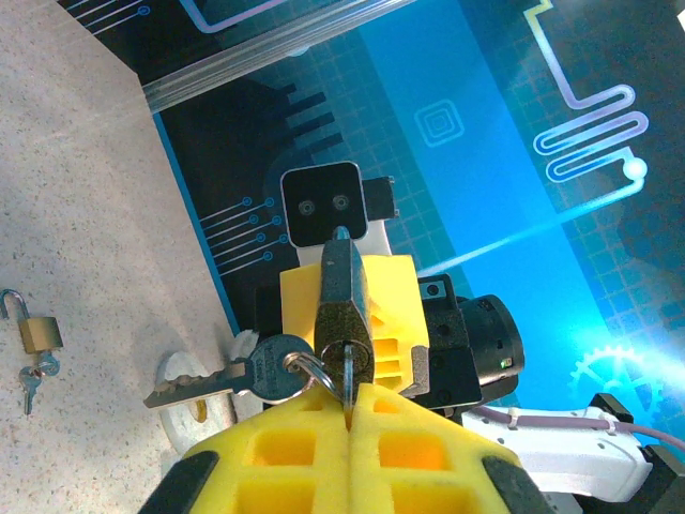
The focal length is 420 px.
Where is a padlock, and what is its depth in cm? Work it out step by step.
Pixel: (41, 336)
Opposite edges: (9, 289), (51, 351)
Span in the image = sqrt((51 - 9)^2 + (351 - 289)^2) = 75 px
Real span: about 5.3 cm
Depth = focal length * real span / span in the image = 420 * 5.3 / 75 = 29.7 cm
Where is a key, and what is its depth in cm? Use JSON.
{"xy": [29, 379], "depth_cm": 28.2}
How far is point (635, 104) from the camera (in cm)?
73.7
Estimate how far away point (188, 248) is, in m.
0.656
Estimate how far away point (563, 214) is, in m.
0.736
